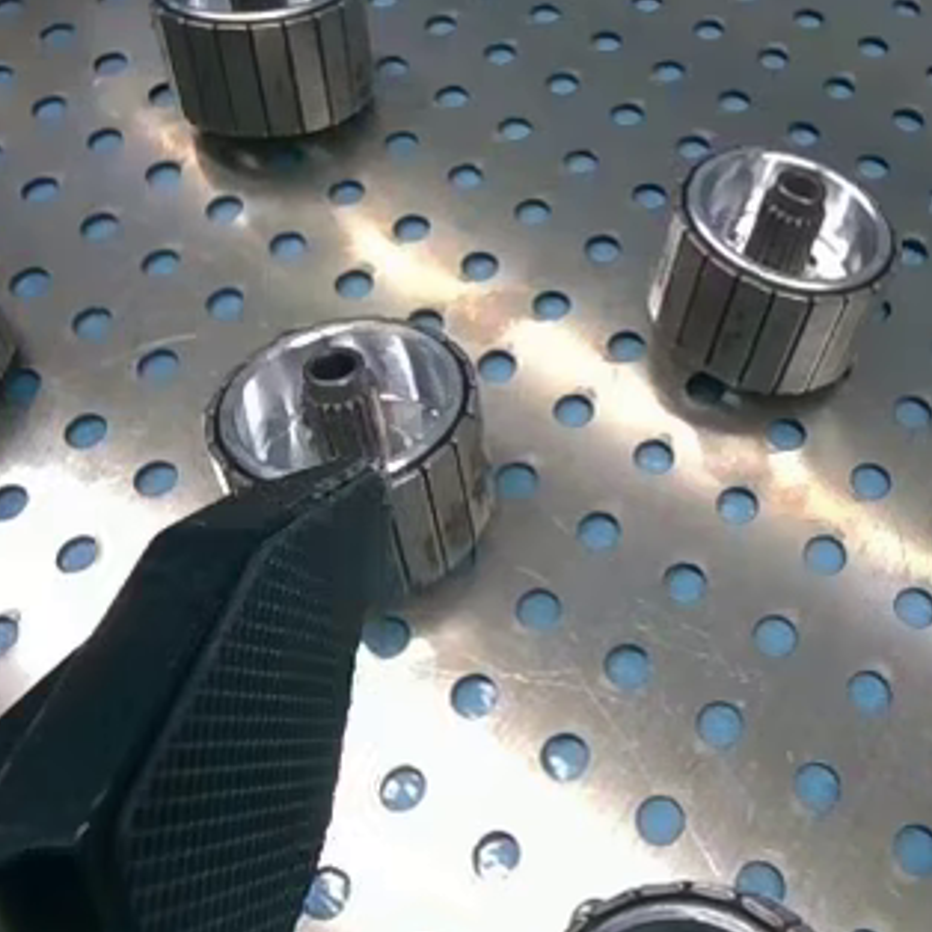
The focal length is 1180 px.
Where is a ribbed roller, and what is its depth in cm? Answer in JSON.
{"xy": [259, 19], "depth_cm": 20.2}
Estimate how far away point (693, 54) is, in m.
0.248
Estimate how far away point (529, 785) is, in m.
0.158
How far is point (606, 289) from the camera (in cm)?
20.9
